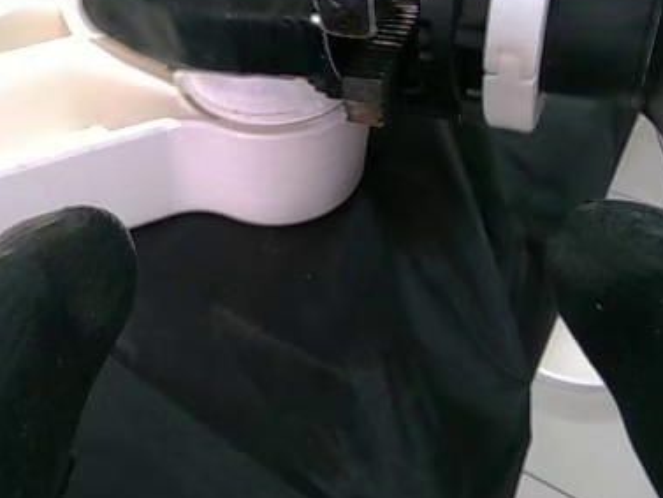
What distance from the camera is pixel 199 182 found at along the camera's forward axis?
18.4 centimetres

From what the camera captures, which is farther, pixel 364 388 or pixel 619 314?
pixel 364 388

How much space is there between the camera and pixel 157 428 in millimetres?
153

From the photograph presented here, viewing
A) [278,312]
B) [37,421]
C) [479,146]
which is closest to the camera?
[37,421]

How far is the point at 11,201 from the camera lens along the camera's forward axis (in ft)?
0.530

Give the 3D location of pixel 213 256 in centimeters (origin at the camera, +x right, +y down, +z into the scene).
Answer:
(-3.1, 0.2, 18.6)

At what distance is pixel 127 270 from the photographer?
0.097 metres

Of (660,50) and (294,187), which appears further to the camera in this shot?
(294,187)

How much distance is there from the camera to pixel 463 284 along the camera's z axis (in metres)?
0.189

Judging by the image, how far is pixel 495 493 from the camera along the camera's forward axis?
16.4 cm

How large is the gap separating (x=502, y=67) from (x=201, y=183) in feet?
0.272

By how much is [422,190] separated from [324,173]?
33mm

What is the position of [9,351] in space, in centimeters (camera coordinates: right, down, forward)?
(-2.9, 0.9, 6.4)

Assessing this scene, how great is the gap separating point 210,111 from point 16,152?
51 millimetres

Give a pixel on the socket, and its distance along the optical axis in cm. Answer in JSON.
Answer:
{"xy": [261, 155], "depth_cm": 17.5}

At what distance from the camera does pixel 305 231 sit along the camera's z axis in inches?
7.64

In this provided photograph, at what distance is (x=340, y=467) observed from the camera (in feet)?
0.494

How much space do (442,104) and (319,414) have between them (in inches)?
2.88
